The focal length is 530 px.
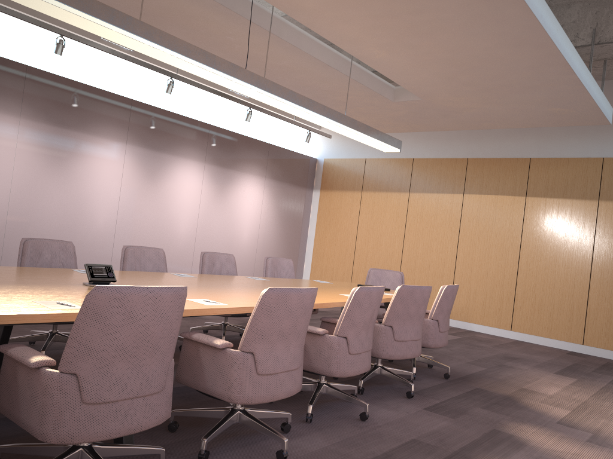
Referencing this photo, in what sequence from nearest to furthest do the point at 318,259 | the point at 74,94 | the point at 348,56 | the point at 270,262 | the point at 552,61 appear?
the point at 552,61
the point at 270,262
the point at 74,94
the point at 348,56
the point at 318,259

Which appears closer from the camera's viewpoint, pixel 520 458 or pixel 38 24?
pixel 520 458

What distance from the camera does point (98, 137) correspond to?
304 inches

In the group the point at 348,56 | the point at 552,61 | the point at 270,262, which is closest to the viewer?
the point at 552,61

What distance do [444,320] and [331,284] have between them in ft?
4.42

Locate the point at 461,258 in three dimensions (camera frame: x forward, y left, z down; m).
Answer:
(9.47, -2.76, 0.52)

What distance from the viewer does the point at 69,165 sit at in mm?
7415

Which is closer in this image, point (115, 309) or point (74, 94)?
point (115, 309)

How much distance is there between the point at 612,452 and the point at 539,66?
3334 millimetres

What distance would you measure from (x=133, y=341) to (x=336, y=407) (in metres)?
2.21

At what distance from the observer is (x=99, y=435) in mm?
2095

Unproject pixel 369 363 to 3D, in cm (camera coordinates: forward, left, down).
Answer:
(387, -46, 98)

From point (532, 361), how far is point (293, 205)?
5.84m

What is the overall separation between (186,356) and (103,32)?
2.15m

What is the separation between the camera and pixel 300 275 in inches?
457

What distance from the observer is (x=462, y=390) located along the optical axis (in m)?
4.94

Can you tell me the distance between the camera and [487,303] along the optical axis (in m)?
9.10

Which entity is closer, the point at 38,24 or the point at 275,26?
the point at 275,26

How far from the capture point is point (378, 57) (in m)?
5.24

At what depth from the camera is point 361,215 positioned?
10859mm

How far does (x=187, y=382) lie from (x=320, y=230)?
28.3 feet

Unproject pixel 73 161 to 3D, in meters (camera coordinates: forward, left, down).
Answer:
(7.46, 3.27, -0.96)

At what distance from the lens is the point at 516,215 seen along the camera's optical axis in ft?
29.3
